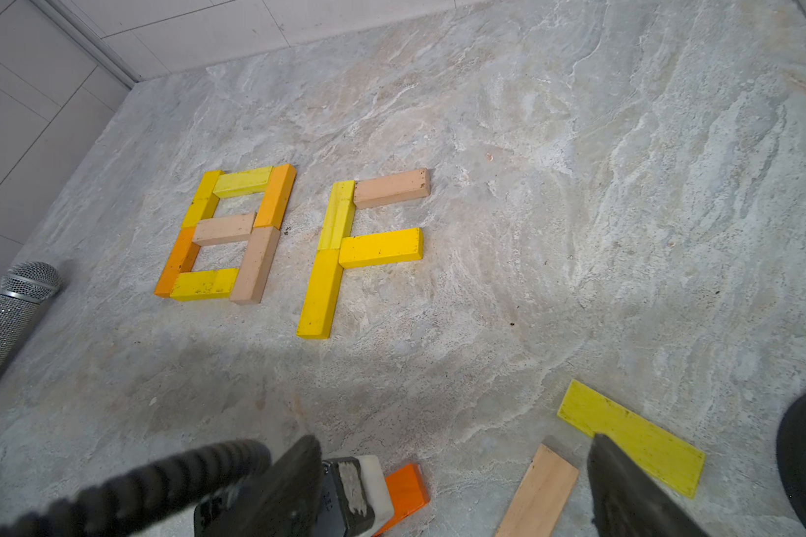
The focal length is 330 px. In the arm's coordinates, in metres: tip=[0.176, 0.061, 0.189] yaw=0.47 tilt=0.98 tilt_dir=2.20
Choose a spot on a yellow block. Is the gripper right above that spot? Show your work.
Yellow block: pixel (632, 437)
Where the gripper would land: (508, 453)
Offset right in the image ≈ 0.088 m
Offset up in the image ≈ 0.009 m
Image right, in the arm's axes = (cos(yaw), sin(yaw)) = (cos(0.47), sin(0.47)) = (0.892, 0.453)
Image up, in the arm's axes = (-sin(yaw), cos(yaw)) = (-0.453, 0.892)
Move = offset right × image right + offset up × image up = 0.088 × (0.892, 0.453) + 0.009 × (-0.453, 0.892) = (0.074, 0.048) m
Target = tip + move = (0.176, 0.061) + (0.074, 0.048) = (0.250, 0.109) m
Distance to move = √(0.074² + 0.048²) = 0.088 m
Lined up (within 0.02 m)? 0.088 ≥ 0.02, so no
